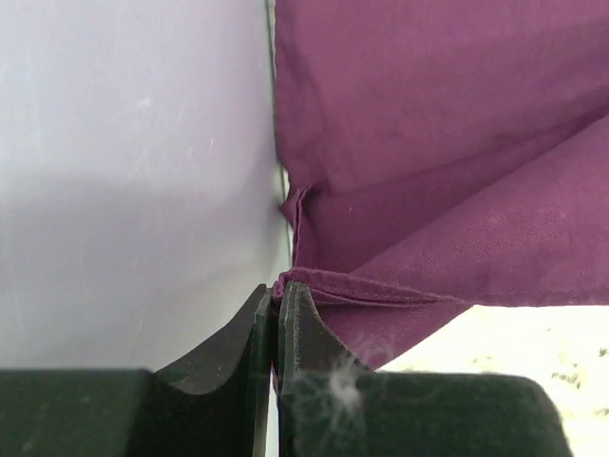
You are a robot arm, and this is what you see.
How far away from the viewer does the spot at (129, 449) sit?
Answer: Its depth is about 2.9 centimeters.
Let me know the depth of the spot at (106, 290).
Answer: Depth: 15.6 centimeters.
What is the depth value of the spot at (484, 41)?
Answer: Depth: 28.1 centimeters.
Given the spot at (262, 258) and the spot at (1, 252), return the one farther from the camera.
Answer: Looks like the spot at (262, 258).
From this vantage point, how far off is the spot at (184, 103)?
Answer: Approximately 20.7 centimeters.
